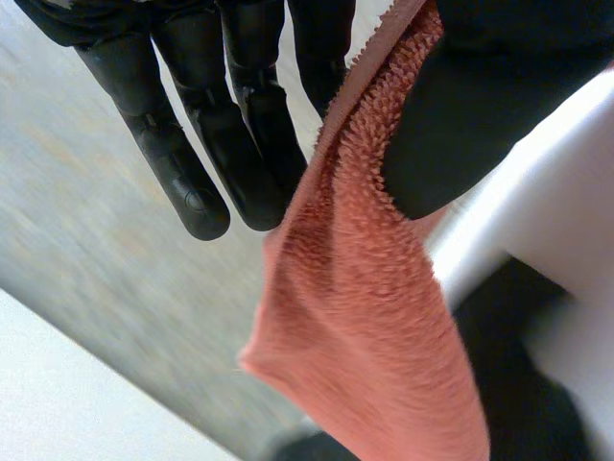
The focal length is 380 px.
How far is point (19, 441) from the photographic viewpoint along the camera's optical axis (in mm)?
470

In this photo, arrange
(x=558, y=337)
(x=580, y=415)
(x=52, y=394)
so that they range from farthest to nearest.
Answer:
(x=52, y=394) → (x=558, y=337) → (x=580, y=415)

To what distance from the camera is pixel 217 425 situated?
618 millimetres

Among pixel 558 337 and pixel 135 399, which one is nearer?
pixel 558 337

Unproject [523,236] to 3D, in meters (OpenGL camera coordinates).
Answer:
(0.272, -0.004, -0.473)

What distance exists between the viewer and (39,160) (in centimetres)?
59.2

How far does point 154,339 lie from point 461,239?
53.3 cm

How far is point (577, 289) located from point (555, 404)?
0.433ft

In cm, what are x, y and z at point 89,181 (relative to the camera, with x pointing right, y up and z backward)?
(-35.0, 8.3, -60.0)

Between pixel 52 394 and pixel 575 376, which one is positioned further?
pixel 52 394

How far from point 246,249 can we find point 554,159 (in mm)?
484

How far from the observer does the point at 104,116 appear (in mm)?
603

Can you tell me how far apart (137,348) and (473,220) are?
60.1 centimetres

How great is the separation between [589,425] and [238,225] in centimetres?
50.3

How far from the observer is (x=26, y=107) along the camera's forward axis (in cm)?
59.1

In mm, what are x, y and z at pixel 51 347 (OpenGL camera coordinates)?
(-388, -172, -565)

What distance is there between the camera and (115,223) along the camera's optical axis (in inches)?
23.76

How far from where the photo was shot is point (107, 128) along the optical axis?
0.603 m

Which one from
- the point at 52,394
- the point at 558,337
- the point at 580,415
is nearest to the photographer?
the point at 580,415

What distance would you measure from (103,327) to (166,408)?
167mm

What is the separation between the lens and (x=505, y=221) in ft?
1.785

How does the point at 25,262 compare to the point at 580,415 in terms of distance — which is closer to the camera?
the point at 580,415

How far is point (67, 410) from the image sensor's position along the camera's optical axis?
523mm
